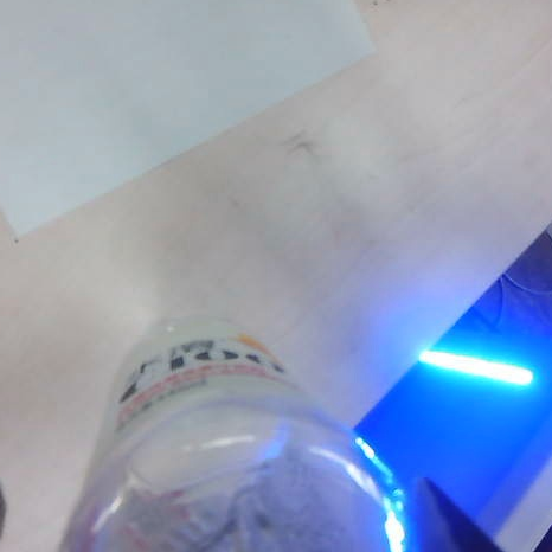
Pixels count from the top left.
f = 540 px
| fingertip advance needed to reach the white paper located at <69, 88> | 20.5 cm |
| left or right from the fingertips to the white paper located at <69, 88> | left |
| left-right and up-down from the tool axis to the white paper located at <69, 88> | left by 8.3 cm, up by 3.0 cm |
